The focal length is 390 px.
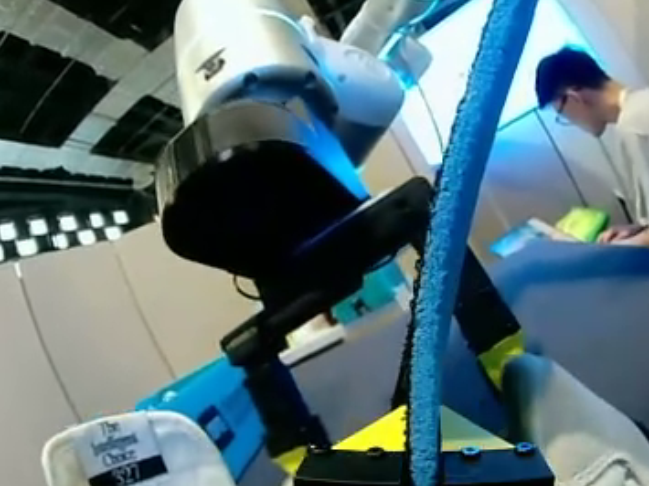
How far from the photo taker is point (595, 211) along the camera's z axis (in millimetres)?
1572

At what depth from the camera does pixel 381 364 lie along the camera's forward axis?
63.5 cm

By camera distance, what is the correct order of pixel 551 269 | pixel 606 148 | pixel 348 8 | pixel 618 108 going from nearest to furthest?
pixel 551 269 → pixel 618 108 → pixel 606 148 → pixel 348 8

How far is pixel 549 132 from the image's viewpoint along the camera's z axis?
5.838ft

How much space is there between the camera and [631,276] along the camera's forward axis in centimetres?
35.1

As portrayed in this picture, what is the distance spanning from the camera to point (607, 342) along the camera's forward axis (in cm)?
26.8

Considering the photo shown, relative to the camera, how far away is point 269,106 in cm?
13.9

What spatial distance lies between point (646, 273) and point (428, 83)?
5.755 ft

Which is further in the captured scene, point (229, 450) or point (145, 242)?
point (145, 242)

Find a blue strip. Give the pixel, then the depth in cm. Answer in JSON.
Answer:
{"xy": [446, 273], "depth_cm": 7.2}

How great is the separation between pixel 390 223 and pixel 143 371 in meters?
2.502

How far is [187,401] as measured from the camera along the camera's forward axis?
45.9 centimetres

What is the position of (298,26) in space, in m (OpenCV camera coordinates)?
(-0.027, -0.155, 0.250)

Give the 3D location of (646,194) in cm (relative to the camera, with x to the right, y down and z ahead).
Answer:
(73.0, -12.6, 66.2)

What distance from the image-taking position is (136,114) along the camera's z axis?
6.860 meters

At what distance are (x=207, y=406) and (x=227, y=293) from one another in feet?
8.172

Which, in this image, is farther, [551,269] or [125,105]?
[125,105]

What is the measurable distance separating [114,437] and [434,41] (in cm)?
205.9
